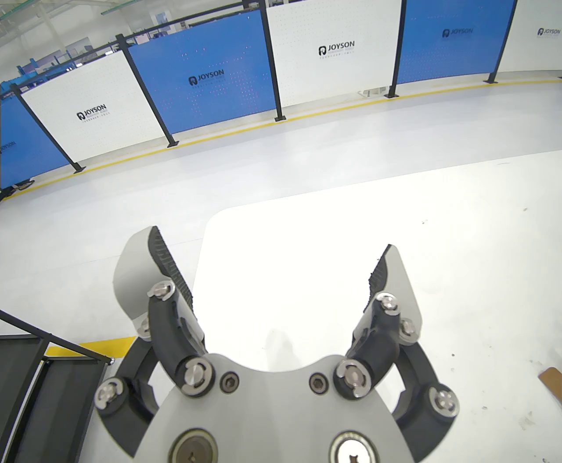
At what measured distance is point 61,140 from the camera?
236.7 centimetres

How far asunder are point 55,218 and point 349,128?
3.018 meters

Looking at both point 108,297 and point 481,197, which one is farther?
point 108,297

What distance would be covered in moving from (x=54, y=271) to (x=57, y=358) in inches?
31.36

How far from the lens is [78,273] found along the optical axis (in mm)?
1368

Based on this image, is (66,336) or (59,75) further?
(59,75)

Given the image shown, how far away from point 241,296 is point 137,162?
2.829 m

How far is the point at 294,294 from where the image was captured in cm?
29.3

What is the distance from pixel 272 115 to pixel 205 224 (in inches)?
68.92

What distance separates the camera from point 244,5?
1.810 meters

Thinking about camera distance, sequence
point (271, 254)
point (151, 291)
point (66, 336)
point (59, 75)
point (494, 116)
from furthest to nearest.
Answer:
point (59, 75)
point (494, 116)
point (66, 336)
point (271, 254)
point (151, 291)

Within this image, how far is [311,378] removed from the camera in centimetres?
6.0

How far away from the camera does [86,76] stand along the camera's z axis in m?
2.041

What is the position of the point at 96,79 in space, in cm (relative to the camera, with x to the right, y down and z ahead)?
(-189.8, -168.8, 207.9)

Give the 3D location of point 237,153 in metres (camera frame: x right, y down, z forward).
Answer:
(-0.362, -0.845, 2.121)

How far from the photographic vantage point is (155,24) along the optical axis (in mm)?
1980

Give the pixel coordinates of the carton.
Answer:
(552, 381)

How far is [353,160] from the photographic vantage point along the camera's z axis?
1.678 m
